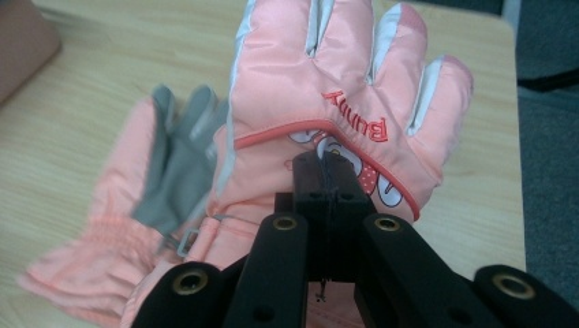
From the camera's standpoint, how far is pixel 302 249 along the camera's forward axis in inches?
2.49

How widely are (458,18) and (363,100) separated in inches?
14.31

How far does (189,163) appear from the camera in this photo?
0.807ft

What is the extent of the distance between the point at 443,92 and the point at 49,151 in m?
0.35

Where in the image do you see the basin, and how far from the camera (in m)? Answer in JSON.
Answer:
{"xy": [21, 34], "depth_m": 0.321}

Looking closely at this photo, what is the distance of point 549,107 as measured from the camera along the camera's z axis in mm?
1073

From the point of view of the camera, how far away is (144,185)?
0.23m

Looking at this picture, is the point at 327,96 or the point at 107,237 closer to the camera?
the point at 327,96

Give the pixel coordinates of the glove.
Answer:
(328, 75)

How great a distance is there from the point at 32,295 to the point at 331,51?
0.28 meters

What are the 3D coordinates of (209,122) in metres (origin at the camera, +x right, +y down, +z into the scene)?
(-0.075, -0.039, 0.279)

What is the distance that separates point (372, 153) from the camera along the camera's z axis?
0.11 metres

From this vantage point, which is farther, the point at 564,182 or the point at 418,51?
the point at 564,182

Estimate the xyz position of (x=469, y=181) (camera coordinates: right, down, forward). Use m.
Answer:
(0.164, 0.016, 0.269)

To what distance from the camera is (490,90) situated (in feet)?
1.06

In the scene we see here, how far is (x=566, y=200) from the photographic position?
90.1cm

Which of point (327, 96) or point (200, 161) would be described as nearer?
point (327, 96)

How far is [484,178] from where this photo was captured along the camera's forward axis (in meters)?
0.27

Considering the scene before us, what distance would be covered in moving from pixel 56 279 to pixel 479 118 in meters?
0.40
